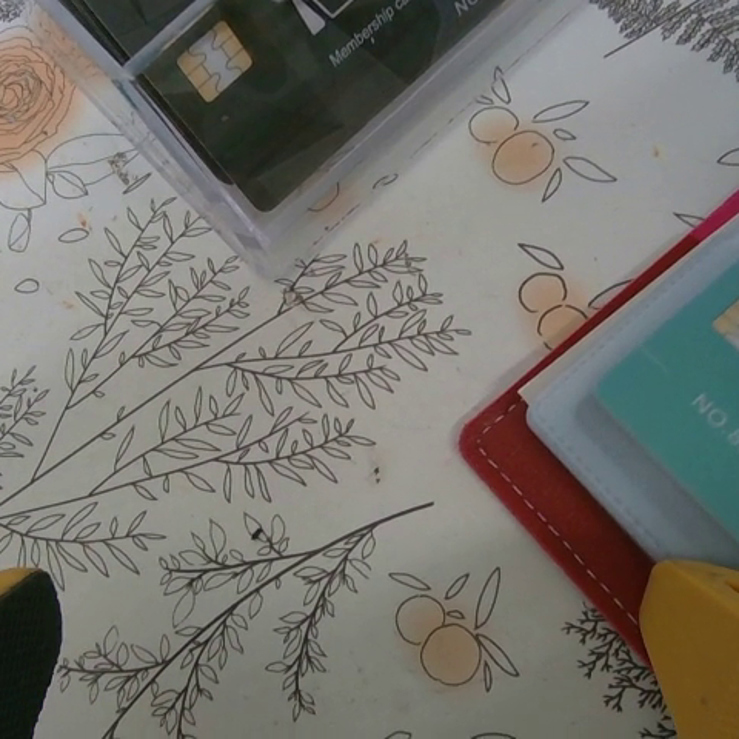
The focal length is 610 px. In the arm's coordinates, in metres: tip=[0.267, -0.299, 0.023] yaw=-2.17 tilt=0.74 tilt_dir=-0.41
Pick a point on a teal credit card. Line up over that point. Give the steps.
Teal credit card: pixel (727, 393)
Spot straight below the gripper: (363, 588)
Error right in the image ≈ 0.062 m
Error up in the image ≈ 0.030 m
Image right, in the arm's axes = (cos(yaw), sin(yaw)) = (cos(-2.17), sin(-2.17)) = (-0.564, -0.826)
Image up, in the arm's axes = (-sin(yaw), cos(yaw)) = (0.826, -0.564)
Move = error right × image right + error up × image up = 0.062 × (-0.564, -0.826) + 0.030 × (0.826, -0.564) = (-0.010, -0.068) m
Target = tip + move = (0.267, -0.299) + (-0.010, -0.068) = (0.257, -0.367) m
Length of the move = √((-0.010)² + (-0.068)²) = 0.069 m
Lined up already (within 0.02 m)? 0.069 ≥ 0.02, so no
